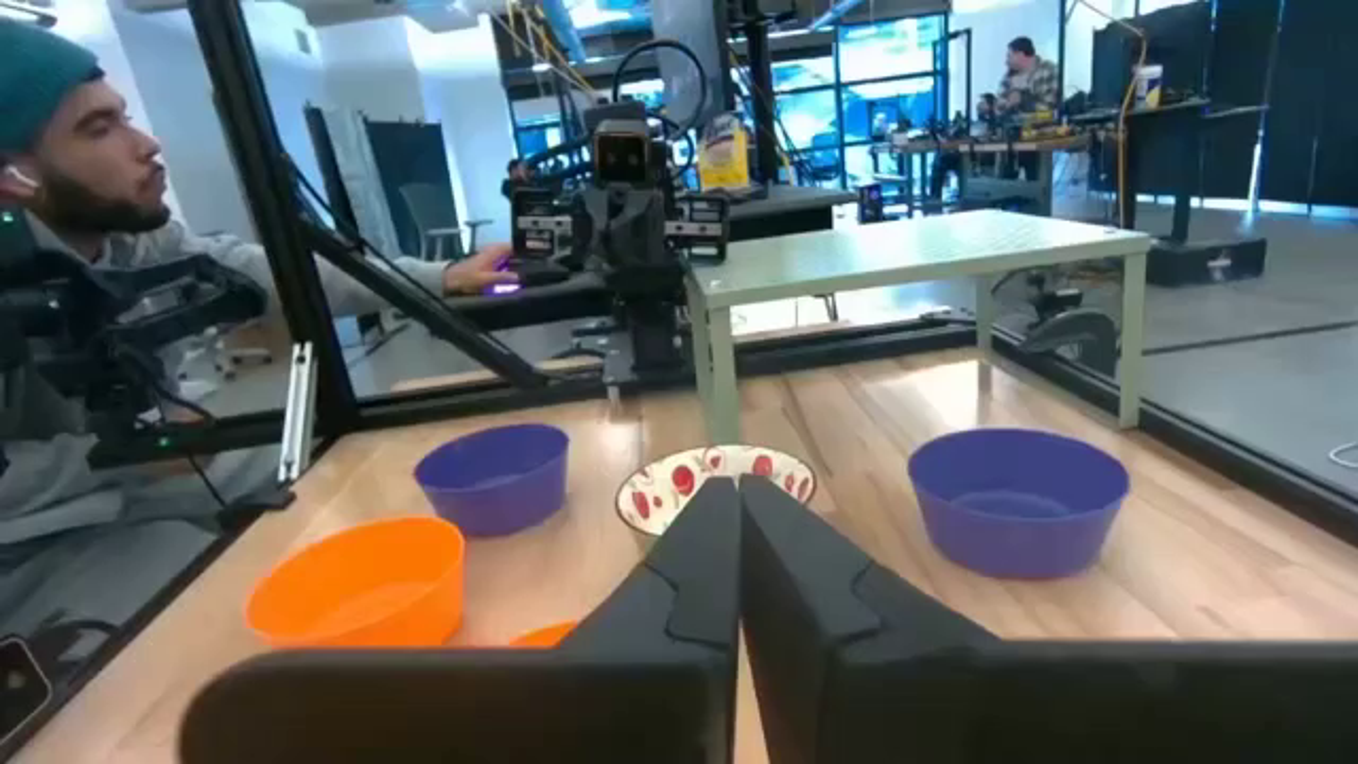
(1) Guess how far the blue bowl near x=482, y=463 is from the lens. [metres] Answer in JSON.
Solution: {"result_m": 0.562}
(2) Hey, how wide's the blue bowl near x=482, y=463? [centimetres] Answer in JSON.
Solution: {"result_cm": 9.7}
